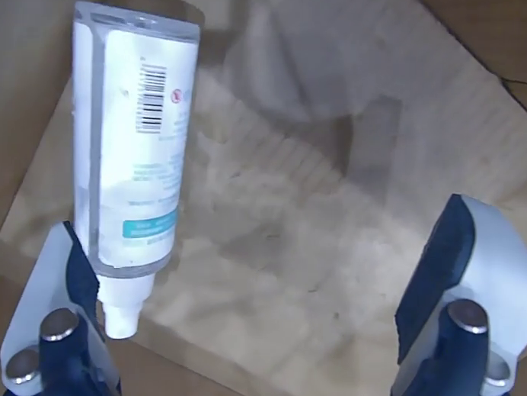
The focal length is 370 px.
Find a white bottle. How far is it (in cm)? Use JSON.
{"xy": [132, 59], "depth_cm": 11.0}
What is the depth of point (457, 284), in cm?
8.3
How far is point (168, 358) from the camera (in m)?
0.208
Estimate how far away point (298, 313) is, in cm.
20.2
